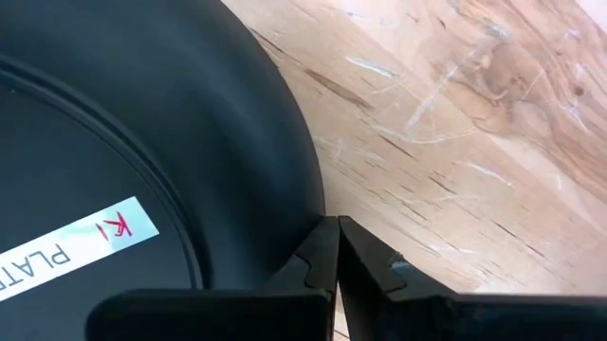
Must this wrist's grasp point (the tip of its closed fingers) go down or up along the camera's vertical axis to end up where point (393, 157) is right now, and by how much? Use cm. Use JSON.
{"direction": "up", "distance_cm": 2.3}

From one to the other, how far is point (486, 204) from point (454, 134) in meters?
0.031

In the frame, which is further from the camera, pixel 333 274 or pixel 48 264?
pixel 48 264

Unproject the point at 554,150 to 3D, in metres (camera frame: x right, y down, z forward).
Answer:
(0.089, -0.008, 0.108)

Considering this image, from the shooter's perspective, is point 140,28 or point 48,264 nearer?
point 140,28

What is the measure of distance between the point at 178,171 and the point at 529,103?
11.9 cm

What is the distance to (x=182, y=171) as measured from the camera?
0.319ft

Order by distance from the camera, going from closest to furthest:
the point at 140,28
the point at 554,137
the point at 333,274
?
the point at 333,274 → the point at 140,28 → the point at 554,137

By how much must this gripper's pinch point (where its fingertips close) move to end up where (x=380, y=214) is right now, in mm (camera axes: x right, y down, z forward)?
(18, -2, 5)

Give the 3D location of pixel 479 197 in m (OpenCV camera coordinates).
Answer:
(0.065, 0.010, 0.113)

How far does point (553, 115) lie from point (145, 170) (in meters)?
0.138

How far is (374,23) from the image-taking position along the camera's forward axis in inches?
3.74

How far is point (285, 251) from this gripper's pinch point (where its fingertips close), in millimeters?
20

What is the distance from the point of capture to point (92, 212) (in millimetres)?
105

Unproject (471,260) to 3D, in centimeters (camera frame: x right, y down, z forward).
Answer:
(6.6, 3.5, 12.1)

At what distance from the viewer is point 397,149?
4.22 inches

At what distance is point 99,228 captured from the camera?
107mm

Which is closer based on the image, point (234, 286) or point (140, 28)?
point (140, 28)

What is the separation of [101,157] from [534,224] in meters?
0.157

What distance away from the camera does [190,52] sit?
0.087 m

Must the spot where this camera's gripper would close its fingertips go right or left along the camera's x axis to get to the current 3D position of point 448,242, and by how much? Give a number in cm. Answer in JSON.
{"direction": "right", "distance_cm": 4.5}

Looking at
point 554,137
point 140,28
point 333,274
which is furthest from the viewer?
point 554,137

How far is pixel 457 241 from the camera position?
0.388 feet

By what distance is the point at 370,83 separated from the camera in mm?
100

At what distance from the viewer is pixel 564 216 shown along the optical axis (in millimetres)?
116

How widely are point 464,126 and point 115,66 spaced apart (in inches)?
4.42

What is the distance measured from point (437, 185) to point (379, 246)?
0.046 metres
